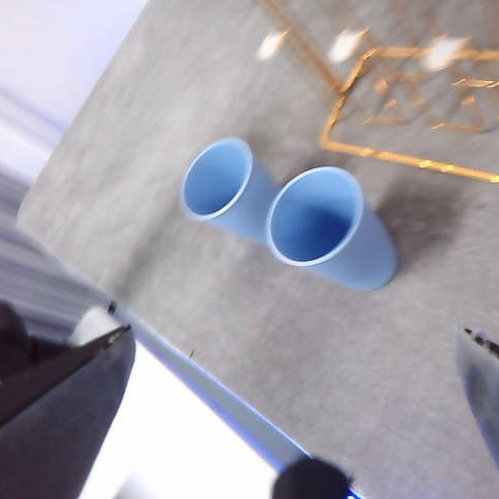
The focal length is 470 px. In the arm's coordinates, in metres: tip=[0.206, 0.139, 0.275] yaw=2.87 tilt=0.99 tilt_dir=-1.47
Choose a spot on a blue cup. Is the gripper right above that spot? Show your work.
Blue cup: pixel (210, 198)
Going straight down, the gripper lands at: (479, 448)
Error right in the picture ≈ -0.208 m
Error up in the picture ≈ 0.237 m
Picture right, in the arm's axes = (cos(yaw), sin(yaw)) = (cos(2.87), sin(2.87)) = (-0.963, 0.268)
Picture up, in the arm's axes = (-sin(yaw), cos(yaw)) = (-0.268, -0.963)
Move = error right × picture right + error up × picture up = -0.208 × (-0.963, 0.268) + 0.237 × (-0.268, -0.963) = (0.137, -0.284) m
Goal = tip + move = (0.206, 0.139) + (0.137, -0.284) = (0.343, -0.145) m
Length of the move = √(0.137² + (-0.284)²) = 0.315 m
Lined up (within 0.02 m)? 0.315 ≥ 0.02, so no
